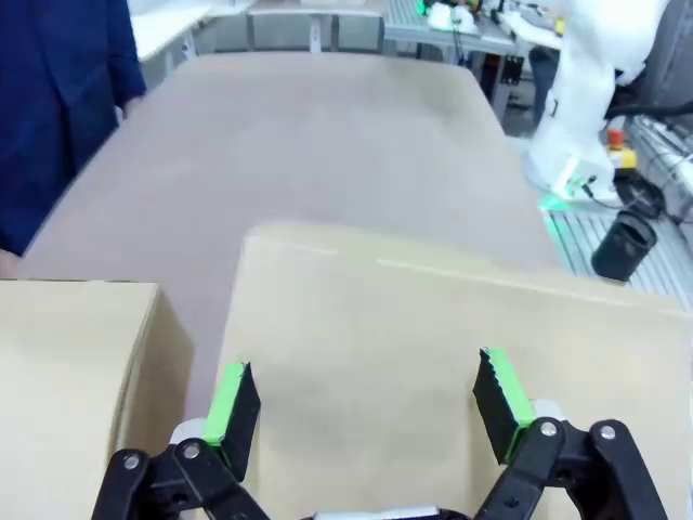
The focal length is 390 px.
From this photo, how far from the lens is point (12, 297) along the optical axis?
20.3 cm

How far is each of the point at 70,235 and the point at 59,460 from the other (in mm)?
311

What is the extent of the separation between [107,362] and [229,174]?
12.00 inches

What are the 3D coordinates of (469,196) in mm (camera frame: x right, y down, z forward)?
(142, -80, 434)

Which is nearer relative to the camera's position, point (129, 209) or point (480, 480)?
point (480, 480)

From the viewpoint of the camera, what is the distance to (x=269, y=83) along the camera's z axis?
0.608 m

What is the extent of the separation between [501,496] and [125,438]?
0.180 metres

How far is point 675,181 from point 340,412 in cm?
91.8

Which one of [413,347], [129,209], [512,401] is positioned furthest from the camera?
[129,209]

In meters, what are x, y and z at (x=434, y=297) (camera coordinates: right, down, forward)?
(0.038, 0.014, 0.168)

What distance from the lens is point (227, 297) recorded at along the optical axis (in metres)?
0.328

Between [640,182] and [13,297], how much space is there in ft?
3.359

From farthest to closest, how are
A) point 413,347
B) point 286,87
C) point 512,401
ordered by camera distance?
point 286,87 > point 413,347 > point 512,401

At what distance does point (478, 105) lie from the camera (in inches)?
23.44

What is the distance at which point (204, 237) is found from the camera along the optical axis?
1.224 feet

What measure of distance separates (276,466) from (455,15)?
5.615 ft

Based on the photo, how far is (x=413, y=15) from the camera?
1441 millimetres

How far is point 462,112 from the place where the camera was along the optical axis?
57.3 centimetres

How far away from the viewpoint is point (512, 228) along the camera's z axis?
405 mm

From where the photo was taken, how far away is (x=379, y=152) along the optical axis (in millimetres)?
482

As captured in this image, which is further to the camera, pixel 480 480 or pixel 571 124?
pixel 571 124

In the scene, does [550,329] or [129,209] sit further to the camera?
[129,209]

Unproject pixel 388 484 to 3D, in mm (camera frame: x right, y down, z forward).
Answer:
(15, 79, 127)
